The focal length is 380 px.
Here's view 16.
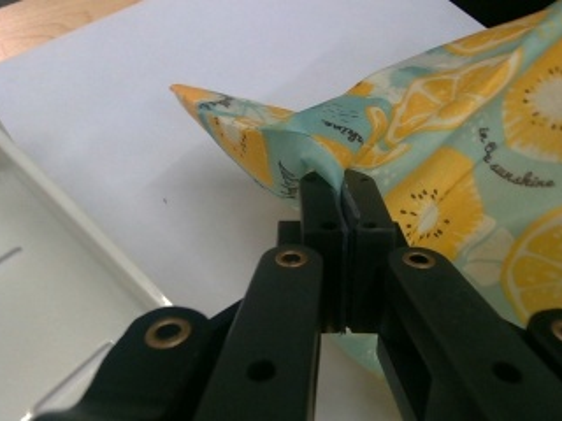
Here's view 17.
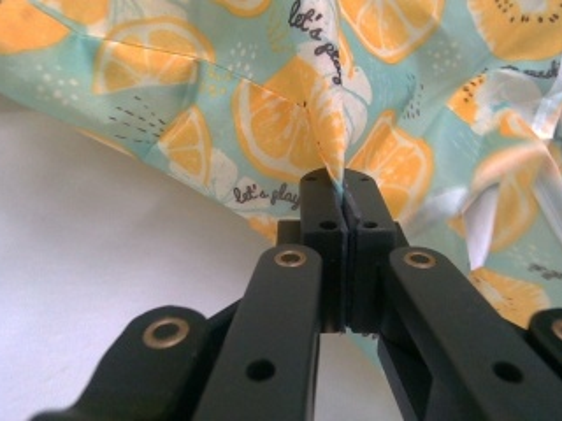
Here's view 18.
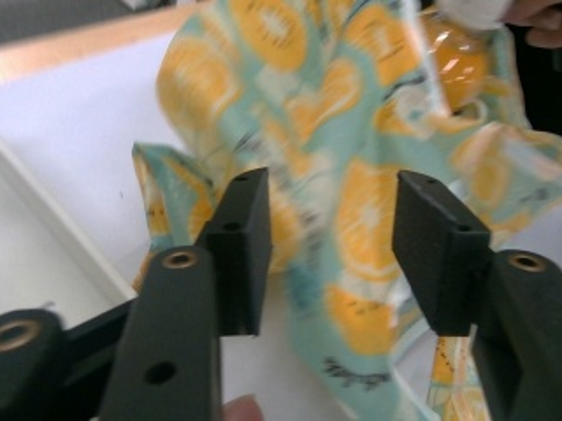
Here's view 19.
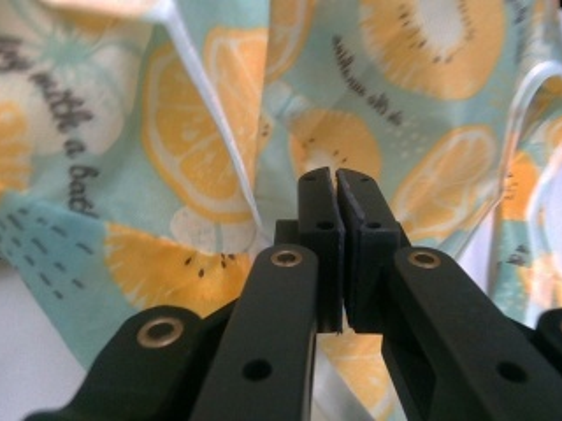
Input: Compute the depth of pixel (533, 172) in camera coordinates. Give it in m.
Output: roughly 0.18 metres
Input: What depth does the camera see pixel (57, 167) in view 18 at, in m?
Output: roughly 0.26 metres
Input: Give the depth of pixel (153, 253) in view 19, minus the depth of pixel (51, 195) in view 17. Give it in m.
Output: -0.09 metres
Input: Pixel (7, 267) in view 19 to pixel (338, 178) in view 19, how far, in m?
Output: roughly 0.10 metres
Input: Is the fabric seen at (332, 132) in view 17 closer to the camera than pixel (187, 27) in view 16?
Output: yes
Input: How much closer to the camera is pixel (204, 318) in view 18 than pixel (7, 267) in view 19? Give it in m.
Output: 0.05 metres
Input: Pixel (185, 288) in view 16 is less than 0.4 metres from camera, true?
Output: yes
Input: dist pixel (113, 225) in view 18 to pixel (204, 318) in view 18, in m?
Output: roughly 0.20 metres
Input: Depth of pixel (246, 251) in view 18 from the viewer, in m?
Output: roughly 0.08 metres
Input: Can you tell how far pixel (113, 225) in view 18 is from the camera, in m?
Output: roughly 0.24 metres
